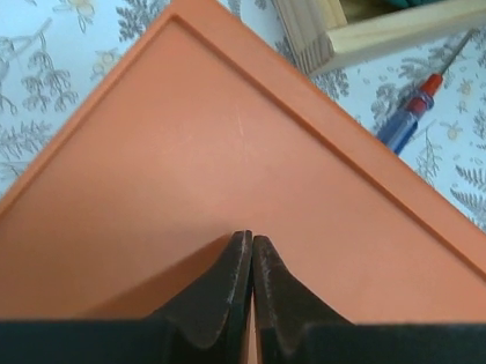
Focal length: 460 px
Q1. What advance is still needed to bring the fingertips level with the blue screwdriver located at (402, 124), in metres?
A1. 0.169 m more.

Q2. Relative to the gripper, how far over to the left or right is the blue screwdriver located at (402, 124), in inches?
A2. That's 4.2 in right.

